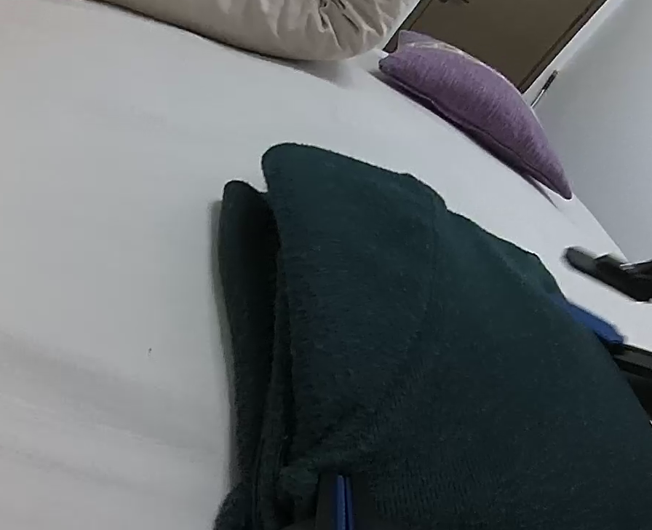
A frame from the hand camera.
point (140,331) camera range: 13 centimeters.
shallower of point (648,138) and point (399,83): Point (399,83).
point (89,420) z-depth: 10 centimeters.
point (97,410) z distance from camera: 10 centimeters.
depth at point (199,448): 11 centimeters.
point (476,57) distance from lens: 262 centimeters.
